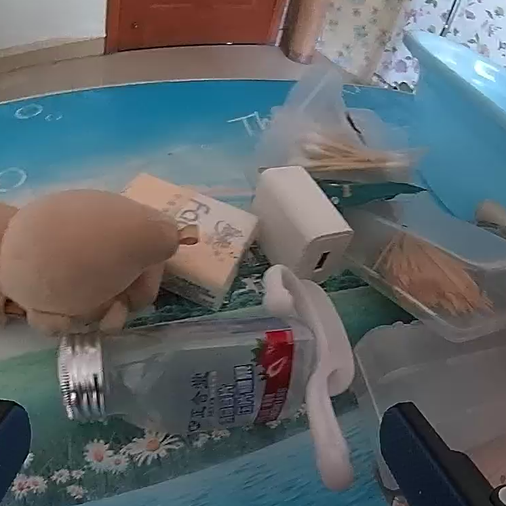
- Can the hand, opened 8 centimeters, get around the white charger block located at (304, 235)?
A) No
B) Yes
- B
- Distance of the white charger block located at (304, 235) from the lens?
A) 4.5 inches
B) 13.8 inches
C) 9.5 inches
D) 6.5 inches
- D
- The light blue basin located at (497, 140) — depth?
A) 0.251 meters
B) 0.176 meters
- B
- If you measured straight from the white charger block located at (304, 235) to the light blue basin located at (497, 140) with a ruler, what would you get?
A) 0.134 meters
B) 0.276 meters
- A
